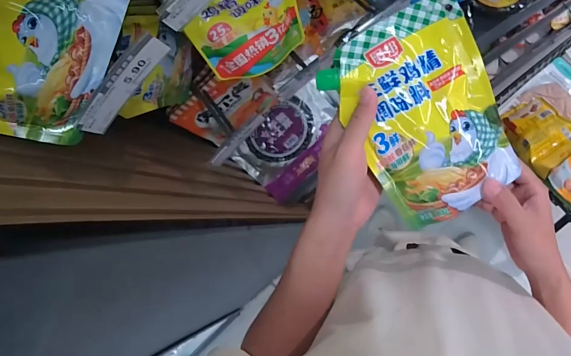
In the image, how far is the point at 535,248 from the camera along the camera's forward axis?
314 millimetres

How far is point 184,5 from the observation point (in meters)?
0.281

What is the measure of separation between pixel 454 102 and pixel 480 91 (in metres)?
0.028

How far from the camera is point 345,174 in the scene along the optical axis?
0.330 metres

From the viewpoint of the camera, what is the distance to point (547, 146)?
2.254 feet

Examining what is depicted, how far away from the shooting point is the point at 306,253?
370 millimetres

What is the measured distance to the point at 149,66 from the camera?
31.1 cm

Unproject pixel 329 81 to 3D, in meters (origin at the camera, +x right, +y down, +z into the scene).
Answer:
(0.035, -0.086, 0.327)

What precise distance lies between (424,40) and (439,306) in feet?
0.780

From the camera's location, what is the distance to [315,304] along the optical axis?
0.385 m

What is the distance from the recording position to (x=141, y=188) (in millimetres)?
571

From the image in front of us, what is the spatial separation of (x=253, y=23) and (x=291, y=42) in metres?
0.068

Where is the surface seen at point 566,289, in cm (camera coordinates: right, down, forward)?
(29.8, 11.6, 30.7)

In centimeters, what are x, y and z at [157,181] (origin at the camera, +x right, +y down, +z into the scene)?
(-20.9, -0.1, 57.9)

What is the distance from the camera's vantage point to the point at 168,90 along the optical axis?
1.760 feet
